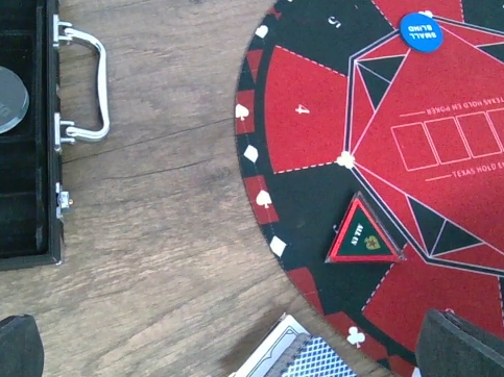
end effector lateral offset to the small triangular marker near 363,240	right 115 millimeters
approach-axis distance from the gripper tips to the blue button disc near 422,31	393 millimeters
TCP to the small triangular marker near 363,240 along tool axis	226 millimeters
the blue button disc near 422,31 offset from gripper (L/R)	right 208 millimeters
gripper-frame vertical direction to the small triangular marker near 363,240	down
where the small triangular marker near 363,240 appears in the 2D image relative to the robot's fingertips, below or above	above
